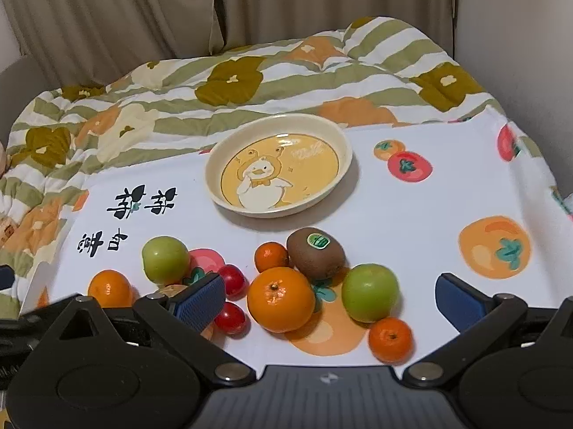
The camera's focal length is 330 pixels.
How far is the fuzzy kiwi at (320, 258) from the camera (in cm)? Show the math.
True size: about 6.2 cm
Edges: (292, 233), (338, 274)
Apparent size = sqrt((338 - 292)^2 + (274 - 233)^2) = 62 px
Depth = focal length * true size / apparent size = 330 * 6.2 / 62 = 33.0 cm
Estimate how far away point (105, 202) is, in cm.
44.8
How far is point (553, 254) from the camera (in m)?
0.279
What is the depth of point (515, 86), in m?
0.976
